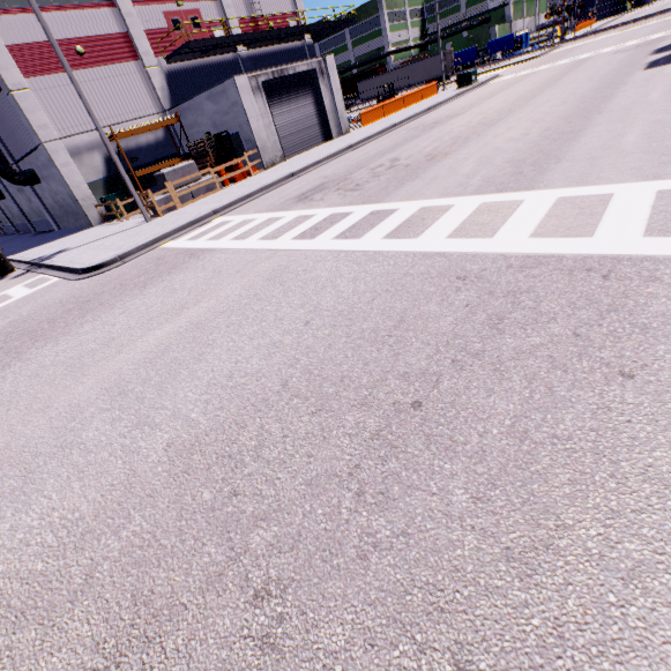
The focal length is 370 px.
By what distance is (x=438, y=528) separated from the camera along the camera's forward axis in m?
2.67

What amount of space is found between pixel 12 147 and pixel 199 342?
2934 centimetres

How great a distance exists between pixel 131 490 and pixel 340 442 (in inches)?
86.8

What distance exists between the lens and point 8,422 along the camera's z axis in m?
5.55

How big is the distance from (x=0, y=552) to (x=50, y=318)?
791cm

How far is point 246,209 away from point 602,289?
515 inches

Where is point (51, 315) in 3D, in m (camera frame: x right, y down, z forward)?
(-7.70, -0.54, 9.72)

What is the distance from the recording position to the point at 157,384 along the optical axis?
5308mm

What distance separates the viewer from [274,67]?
21152 millimetres

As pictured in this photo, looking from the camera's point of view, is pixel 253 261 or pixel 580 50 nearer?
pixel 253 261

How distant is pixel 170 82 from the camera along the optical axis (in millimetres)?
24538

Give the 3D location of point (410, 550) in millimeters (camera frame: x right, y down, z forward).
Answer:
(510, 1475, 2594)

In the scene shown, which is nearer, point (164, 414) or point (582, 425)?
point (582, 425)

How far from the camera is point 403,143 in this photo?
17.5 metres

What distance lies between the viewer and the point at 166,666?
7.82ft

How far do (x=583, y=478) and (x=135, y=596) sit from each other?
135 inches

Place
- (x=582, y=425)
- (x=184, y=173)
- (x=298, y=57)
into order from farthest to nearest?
1. (x=298, y=57)
2. (x=184, y=173)
3. (x=582, y=425)

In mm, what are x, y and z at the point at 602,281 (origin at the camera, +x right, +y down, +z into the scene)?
(3193, -657, 4539)

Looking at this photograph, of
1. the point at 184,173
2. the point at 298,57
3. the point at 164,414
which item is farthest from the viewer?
the point at 298,57

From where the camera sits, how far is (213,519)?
320 cm

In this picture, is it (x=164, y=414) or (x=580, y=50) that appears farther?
(x=580, y=50)

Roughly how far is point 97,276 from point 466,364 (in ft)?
41.3

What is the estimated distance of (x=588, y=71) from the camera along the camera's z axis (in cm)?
2080
